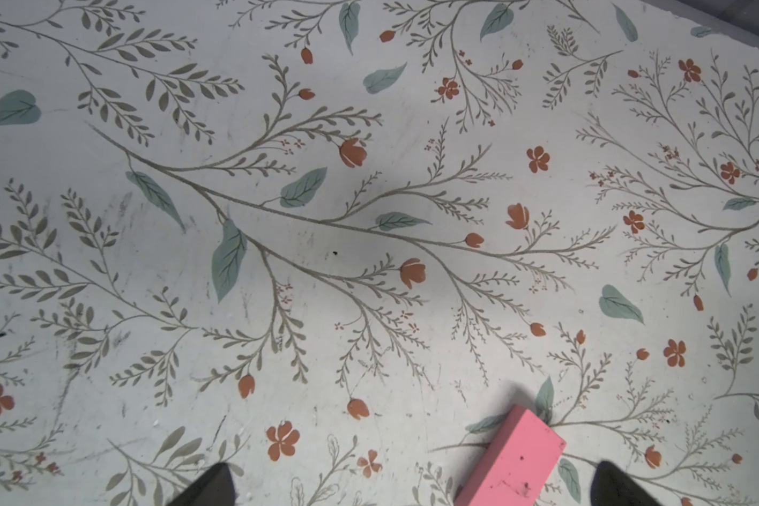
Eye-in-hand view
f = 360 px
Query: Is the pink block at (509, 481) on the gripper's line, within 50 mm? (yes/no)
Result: No
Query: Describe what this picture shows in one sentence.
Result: A pink block sits on a pale surface decorated with leafy branches and reddish-orange flowers, with dark blurry gripper tips at the bottom edge.
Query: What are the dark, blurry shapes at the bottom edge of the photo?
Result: They appear to be the tips of the gripper's fingers.
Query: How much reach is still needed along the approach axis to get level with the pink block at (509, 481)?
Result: 58 mm
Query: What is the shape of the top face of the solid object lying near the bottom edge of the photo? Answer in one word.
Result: Rectangle
